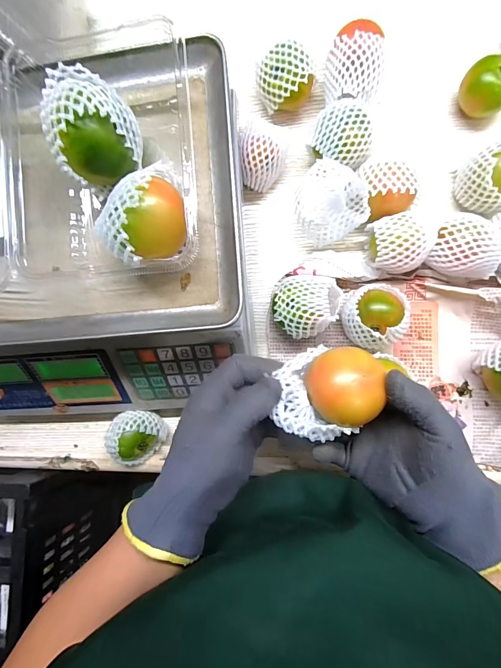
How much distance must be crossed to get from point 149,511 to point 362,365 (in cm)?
18.3

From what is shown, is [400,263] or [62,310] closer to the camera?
[62,310]

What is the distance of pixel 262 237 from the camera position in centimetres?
38.6

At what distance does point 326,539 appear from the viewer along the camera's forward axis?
19.9 cm

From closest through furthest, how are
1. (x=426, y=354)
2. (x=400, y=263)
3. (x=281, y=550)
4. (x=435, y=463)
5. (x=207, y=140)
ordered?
(x=281, y=550) → (x=435, y=463) → (x=207, y=140) → (x=400, y=263) → (x=426, y=354)

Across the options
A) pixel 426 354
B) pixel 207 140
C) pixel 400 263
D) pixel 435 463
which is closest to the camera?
pixel 435 463

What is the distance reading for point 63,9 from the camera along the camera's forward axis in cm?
33.6

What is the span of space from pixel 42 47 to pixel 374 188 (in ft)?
1.113

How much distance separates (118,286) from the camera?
0.279 metres

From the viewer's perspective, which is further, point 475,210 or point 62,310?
point 475,210

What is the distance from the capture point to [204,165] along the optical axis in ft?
0.892

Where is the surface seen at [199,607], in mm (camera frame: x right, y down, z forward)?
(-28, 149, 181)

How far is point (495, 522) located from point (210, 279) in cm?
27.1

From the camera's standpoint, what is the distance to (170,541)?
0.229 m

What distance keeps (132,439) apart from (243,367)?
172 mm

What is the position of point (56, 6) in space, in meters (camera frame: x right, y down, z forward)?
(-0.192, -0.324, 0.328)

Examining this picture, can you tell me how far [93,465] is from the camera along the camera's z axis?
0.382 m

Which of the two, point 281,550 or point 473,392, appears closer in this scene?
point 281,550

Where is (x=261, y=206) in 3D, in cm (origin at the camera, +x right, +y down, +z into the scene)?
(1.2, -14.8, 38.5)

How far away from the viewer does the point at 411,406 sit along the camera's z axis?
0.226 metres

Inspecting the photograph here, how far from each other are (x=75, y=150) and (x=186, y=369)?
19.4cm

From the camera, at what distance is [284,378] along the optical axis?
0.248 m

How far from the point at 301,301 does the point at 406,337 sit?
13.4 cm
